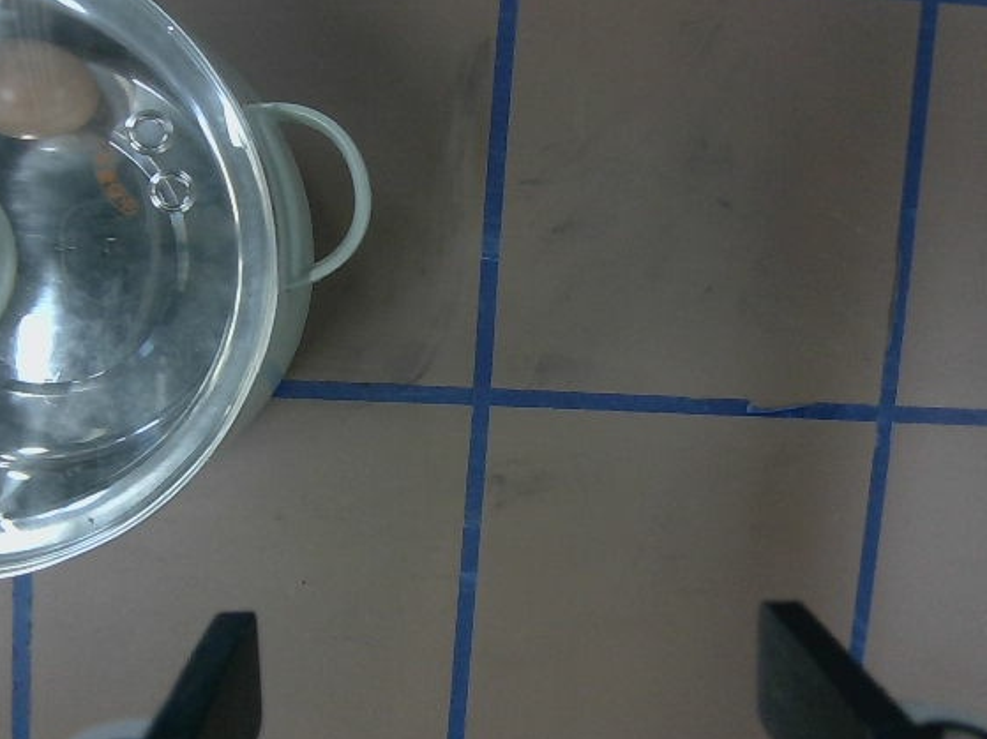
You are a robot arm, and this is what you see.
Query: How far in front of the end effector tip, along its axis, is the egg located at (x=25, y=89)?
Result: The remaining forward travel before the fingers are even with the egg located at (x=25, y=89) is 7.7 inches.
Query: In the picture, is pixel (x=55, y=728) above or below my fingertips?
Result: Pixel (x=55, y=728) appears below the fingertips in the picture.
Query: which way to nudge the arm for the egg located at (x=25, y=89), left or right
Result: With the gripper as reference, the egg located at (x=25, y=89) sits to the left.
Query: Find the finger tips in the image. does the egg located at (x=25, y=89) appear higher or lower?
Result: The egg located at (x=25, y=89) is higher in the image.
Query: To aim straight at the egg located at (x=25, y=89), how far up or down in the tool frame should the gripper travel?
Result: In the gripper's frame, the egg located at (x=25, y=89) sits relative to its pointing line, up or down, at 5.5 inches up.
